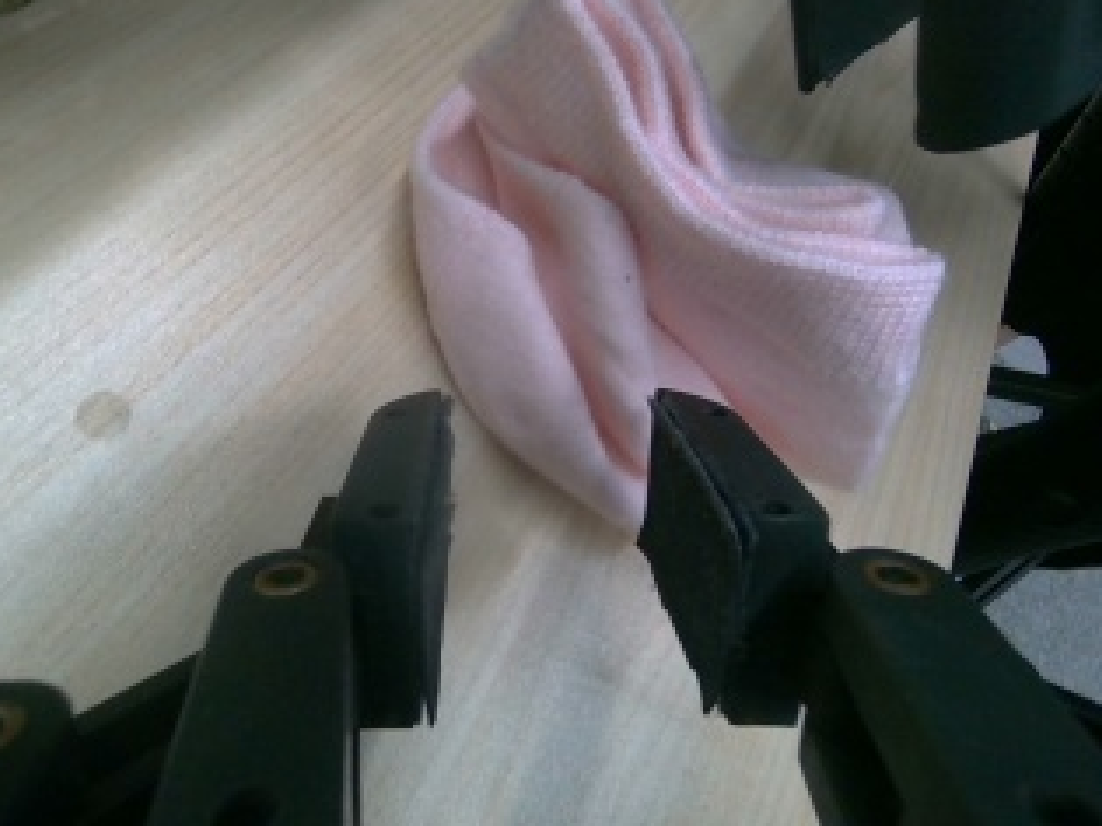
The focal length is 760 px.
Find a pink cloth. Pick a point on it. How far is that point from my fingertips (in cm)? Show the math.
Where the fingertips would meet: at (542, 456), depth ≈ 11.4 cm
Pink cloth: at (648, 260), depth ≈ 12.2 cm
Forward = object depth − fingertip depth = 12.2 − 11.4 = 0.8 cm
Right of the fingertips ≈ 1.8 cm
Down from the fingertips ≈ -3.1 cm
Total distance = √(forward² + right² + down²) = √(0.8² + 1.8² + (-3.1)²) = 3.7 cm
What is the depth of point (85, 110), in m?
0.106
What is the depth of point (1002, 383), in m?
1.121
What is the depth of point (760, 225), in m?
0.114
